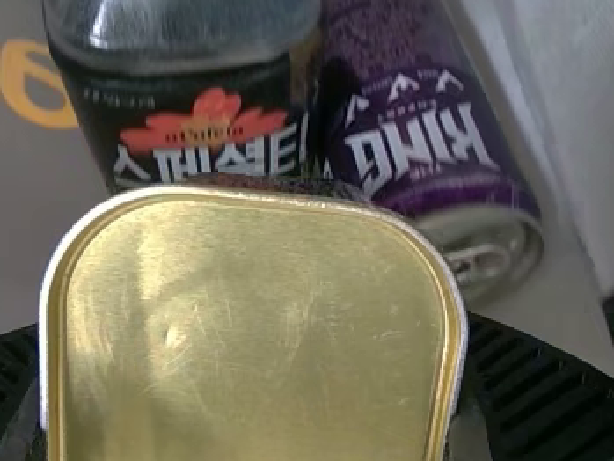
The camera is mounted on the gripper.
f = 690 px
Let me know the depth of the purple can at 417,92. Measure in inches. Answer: 7.7
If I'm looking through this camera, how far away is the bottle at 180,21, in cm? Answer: 15.9
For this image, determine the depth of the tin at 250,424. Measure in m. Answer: 0.095
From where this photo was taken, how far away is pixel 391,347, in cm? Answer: 9.4
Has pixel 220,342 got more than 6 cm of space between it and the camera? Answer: yes
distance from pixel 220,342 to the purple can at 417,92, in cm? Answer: 12.3
